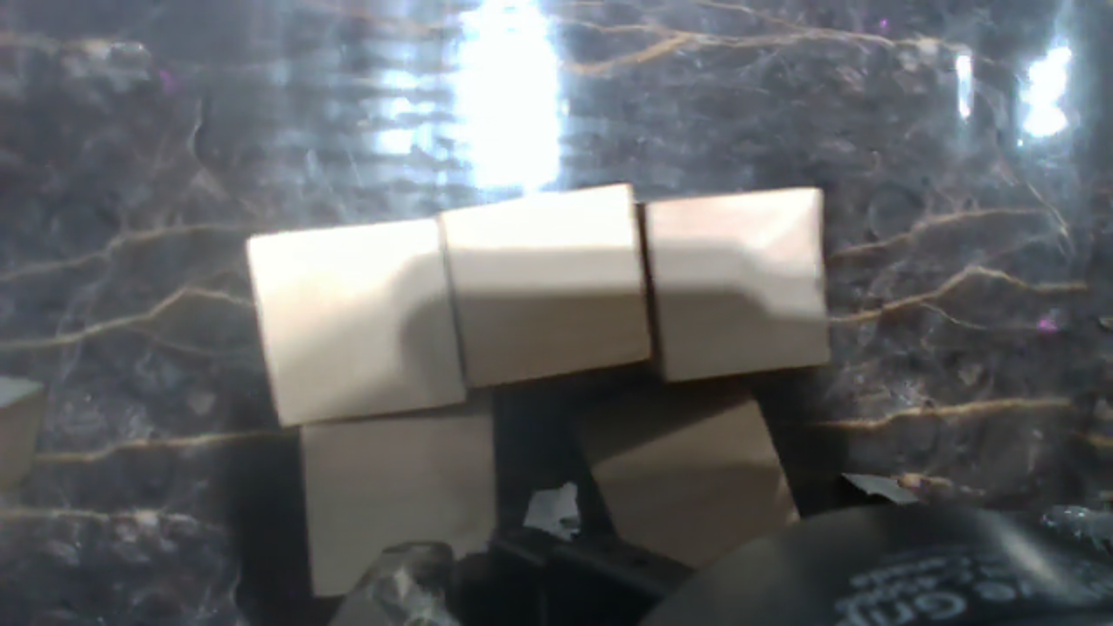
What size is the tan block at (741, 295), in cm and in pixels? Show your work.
True span ≈ 4.8 cm
Edges: (732, 194), (749, 371)
Span in the image = sqrt((749 - 732)^2 + (371 - 194)^2) = 178 px
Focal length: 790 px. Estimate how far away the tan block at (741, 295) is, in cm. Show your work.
Depth = focal length * true span / span in the image = 790 * 4.8 / 178 = 21.3 cm
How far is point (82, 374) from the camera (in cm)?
24.5
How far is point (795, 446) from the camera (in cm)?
27.4
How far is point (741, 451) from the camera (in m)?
0.22
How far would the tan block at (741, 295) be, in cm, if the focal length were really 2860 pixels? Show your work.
Depth = focal length * true span / span in the image = 2860 * 4.8 / 178 = 77.1 cm
